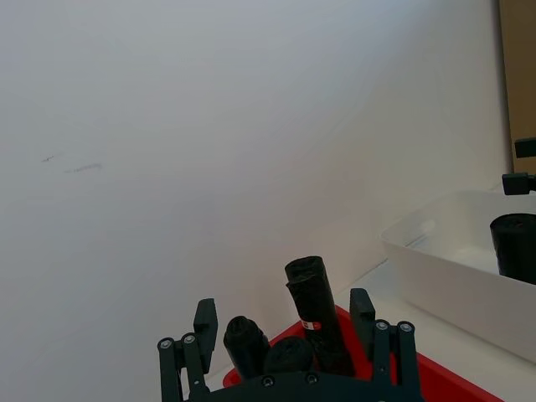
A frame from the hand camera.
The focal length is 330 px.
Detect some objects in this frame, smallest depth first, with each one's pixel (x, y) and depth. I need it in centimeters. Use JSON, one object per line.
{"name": "black plastic bag roll", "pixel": [289, 354], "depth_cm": 26.6}
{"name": "red plastic bin", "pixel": [439, 383], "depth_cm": 31.8}
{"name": "black plastic bag roll", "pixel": [308, 285], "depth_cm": 38.3}
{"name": "white plastic bin", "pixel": [442, 254], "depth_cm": 57.5}

